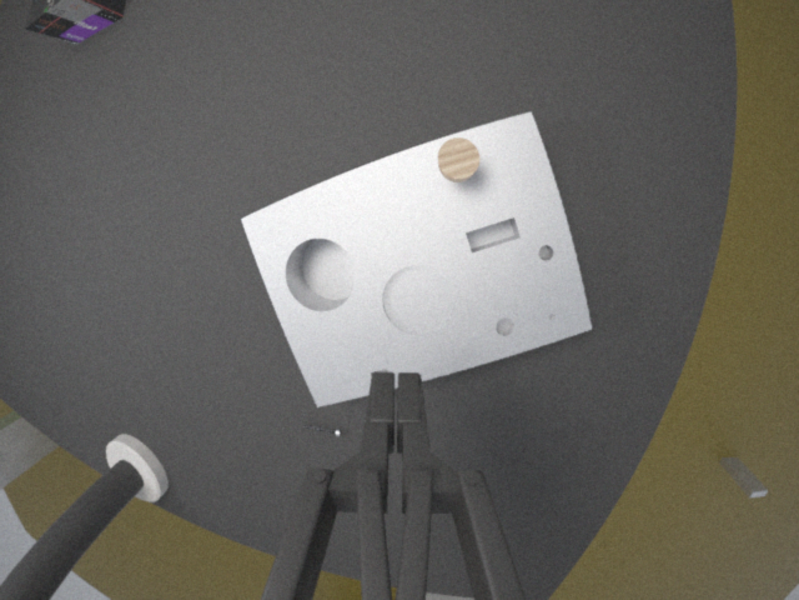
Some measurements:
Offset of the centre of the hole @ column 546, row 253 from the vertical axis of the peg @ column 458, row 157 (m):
0.073
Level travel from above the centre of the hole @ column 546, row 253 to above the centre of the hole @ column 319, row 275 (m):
0.138
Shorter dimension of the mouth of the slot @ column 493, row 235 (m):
0.012
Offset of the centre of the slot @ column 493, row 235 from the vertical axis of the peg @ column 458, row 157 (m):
0.046
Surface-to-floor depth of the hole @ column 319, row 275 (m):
0.031
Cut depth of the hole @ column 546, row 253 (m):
0.015
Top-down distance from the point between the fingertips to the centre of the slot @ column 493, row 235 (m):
0.070
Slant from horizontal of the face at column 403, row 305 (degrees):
0
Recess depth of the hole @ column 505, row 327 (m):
0.011
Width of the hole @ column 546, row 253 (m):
0.009
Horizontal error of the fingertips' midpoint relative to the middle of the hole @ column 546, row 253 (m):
0.089
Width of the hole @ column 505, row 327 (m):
0.012
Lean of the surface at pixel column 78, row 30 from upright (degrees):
0
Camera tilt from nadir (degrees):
15
